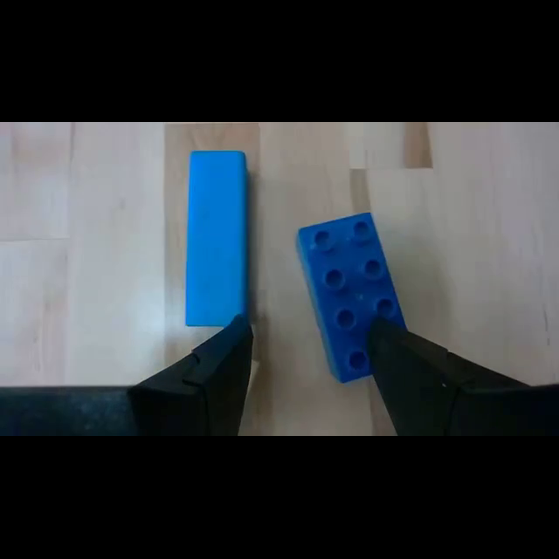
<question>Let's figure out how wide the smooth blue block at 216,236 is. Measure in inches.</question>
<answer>1.0 inches</answer>
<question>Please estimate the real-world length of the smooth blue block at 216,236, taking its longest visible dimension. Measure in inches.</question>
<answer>2.9 inches</answer>
